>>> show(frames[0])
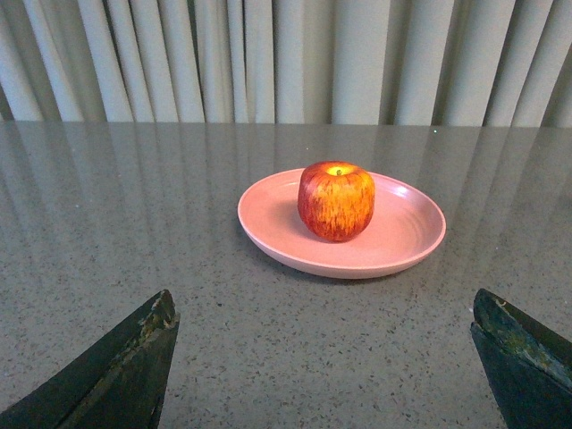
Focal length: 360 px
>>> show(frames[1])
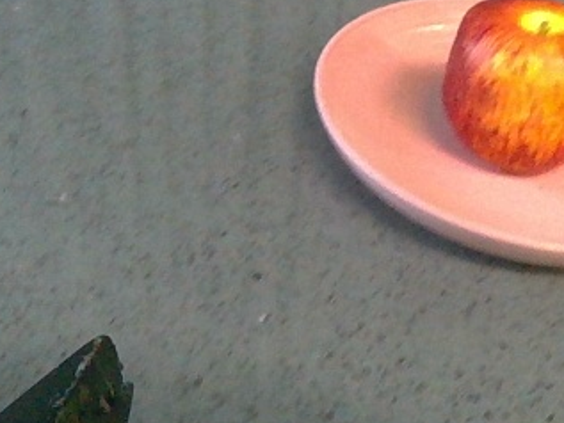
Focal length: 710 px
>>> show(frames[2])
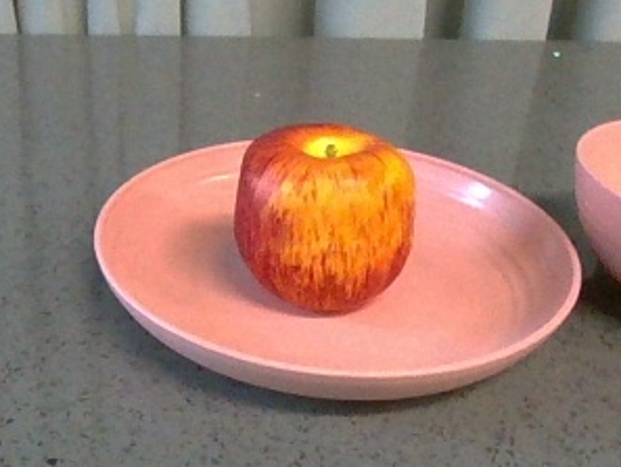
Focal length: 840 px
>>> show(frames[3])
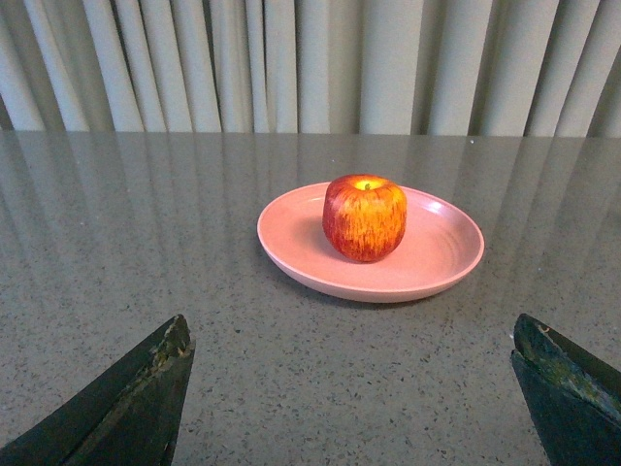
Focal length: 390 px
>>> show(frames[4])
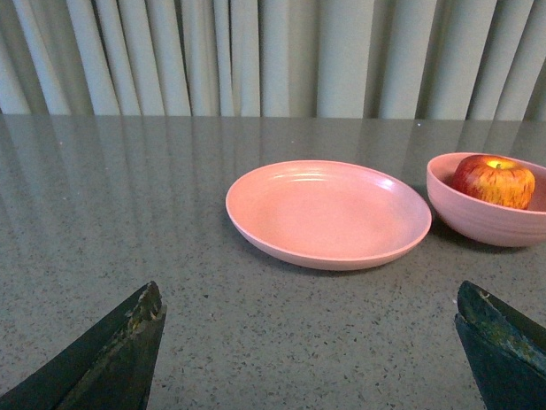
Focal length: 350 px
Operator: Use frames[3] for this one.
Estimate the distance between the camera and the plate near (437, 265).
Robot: 32.9 cm.
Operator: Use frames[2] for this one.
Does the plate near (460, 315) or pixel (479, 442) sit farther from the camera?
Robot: The plate near (460, 315).
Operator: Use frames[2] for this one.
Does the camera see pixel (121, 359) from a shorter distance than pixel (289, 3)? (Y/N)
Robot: Y.
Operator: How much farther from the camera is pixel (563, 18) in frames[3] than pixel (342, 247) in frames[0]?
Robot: 29.0 cm.
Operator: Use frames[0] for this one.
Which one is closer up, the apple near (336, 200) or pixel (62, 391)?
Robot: Pixel (62, 391).
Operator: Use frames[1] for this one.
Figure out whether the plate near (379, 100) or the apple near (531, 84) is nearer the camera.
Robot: The apple.
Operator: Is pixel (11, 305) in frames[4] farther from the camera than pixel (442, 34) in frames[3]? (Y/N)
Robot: N.
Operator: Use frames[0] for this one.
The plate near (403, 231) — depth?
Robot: 34.8 cm.
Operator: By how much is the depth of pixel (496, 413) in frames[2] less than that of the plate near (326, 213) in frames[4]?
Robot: 6.8 cm.
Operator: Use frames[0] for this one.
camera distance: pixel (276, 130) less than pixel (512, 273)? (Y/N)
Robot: N.
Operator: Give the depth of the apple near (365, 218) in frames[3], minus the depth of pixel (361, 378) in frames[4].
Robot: 8.9 cm.
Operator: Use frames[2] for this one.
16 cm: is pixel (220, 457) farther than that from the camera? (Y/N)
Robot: Y.
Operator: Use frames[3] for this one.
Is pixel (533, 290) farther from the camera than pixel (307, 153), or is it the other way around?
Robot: Pixel (307, 153).
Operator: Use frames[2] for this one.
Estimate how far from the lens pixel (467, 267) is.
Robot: 37.3 cm.
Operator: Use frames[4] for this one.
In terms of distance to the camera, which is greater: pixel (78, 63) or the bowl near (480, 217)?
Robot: Pixel (78, 63).
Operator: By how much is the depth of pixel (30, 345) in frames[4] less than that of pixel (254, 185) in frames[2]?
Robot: 8.9 cm.
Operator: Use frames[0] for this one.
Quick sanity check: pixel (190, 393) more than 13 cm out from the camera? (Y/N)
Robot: Y.
